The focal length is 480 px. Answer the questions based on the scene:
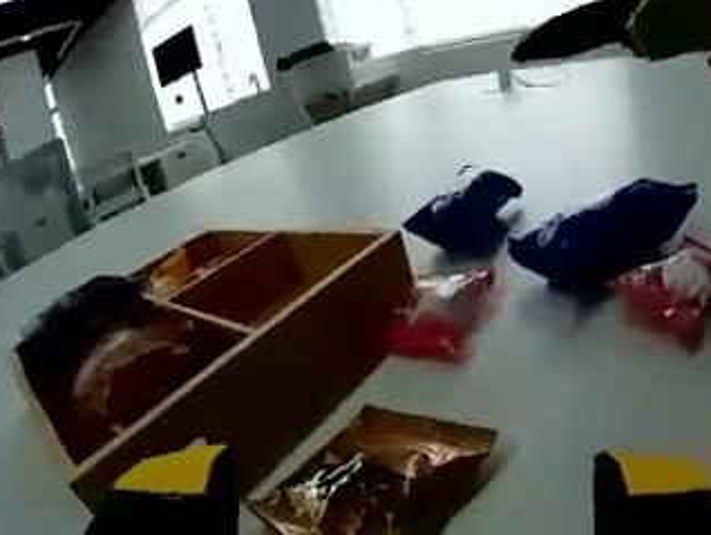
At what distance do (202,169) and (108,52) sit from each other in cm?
251.5

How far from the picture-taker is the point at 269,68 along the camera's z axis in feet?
10.281

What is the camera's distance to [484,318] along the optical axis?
23.5cm

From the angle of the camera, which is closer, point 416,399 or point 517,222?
point 416,399

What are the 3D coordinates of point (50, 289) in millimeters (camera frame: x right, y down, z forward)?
(-439, 39, 569)

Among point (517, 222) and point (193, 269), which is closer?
point (517, 222)

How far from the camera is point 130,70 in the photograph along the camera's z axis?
13.878 feet

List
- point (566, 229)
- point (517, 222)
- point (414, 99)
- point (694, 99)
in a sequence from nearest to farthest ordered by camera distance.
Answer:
point (566, 229)
point (517, 222)
point (694, 99)
point (414, 99)

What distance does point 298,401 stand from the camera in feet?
0.672

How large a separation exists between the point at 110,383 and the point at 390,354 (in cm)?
13.3

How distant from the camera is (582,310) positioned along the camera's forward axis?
0.213 meters

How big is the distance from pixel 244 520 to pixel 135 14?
4.975 meters

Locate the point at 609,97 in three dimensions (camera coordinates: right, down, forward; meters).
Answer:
(0.449, -0.302, 0.710)

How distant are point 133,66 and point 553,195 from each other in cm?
498.3

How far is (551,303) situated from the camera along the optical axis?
22.9cm

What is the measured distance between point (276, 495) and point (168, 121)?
464.5cm

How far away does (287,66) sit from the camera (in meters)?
2.416

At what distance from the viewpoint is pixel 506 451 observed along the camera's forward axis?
0.506ft

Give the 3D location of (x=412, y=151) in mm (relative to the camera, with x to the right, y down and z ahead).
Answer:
(83, -171, 673)

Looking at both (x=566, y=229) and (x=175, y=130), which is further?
(x=175, y=130)

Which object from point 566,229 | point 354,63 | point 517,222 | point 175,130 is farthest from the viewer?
point 175,130

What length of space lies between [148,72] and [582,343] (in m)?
4.851

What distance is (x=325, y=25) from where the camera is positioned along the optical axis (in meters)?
2.673
